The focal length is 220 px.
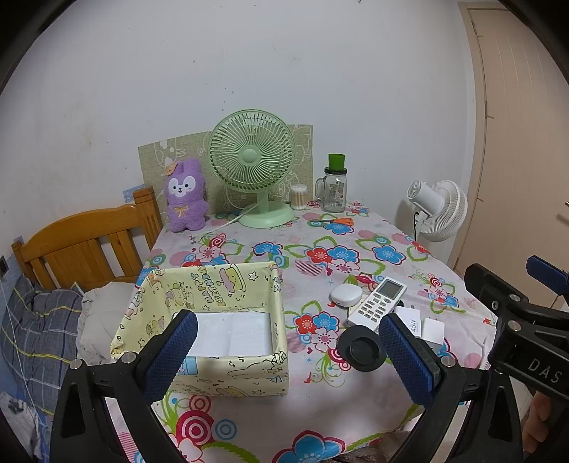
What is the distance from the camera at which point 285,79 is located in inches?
22.12

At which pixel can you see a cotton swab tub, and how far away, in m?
[297,197], 0.708 m

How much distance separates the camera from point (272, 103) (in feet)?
1.959

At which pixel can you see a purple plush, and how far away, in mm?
(185, 194), 579 mm

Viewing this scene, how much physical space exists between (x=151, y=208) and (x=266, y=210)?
1.265 ft

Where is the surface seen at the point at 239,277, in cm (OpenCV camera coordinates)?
(-6.8, 4.0, 30.4)

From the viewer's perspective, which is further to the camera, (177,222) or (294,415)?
(177,222)

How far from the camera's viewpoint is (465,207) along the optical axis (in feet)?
2.138

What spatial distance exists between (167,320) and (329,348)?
253mm

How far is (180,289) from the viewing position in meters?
0.303

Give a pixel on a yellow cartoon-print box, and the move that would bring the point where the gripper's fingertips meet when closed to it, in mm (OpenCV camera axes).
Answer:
(221,320), offset (-103, 78, 190)

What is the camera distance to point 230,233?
0.597 metres

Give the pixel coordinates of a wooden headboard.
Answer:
(89, 242)

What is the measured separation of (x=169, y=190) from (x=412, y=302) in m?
0.684

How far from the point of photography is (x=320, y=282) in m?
0.405

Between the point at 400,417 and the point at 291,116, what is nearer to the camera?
the point at 400,417

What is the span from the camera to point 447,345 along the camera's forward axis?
25.1 cm

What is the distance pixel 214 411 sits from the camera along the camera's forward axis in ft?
0.660

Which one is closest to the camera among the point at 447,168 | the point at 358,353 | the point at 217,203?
the point at 358,353

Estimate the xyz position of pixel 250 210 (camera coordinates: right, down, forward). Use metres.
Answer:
(-0.109, -0.116, 0.642)

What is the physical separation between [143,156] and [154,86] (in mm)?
245

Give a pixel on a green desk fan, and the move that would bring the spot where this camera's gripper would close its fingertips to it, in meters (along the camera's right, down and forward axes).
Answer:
(252,160), offset (-0.079, -0.240, 0.344)
